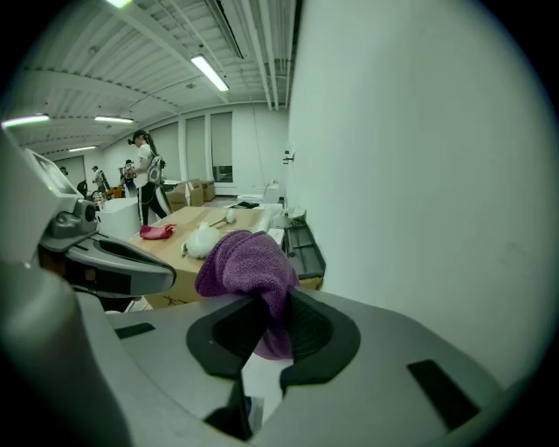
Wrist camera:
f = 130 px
Prompt: From this vantage point, how far off is the purple cloth at pixel (x=244, y=261)? No need to be exact.
Response: 0.10 meters

Prompt: Tell me the distance from the viewpoint to the point at (x=185, y=215). No need to be exact.
Response: 0.72 meters

Prompt: If you measured from the camera, how much farther would the point at (x=344, y=165) be than the point at (x=291, y=333)? No need to be exact.
Response: 0.16 meters

Prompt: Work out how far the point at (x=238, y=216) is from the camera's viewpoint. No need to be exact.
Response: 0.75 meters

Prompt: From the camera, how far is the point at (x=393, y=161)? No need to be exact.
Response: 0.12 meters

Prompt: camera to the point at (x=370, y=133) distance pls
No need to be exact.
Response: 0.15 meters

Prompt: Guess how far the point at (x=208, y=187) is from the lens. No need to be exact.
Response: 3.08 meters

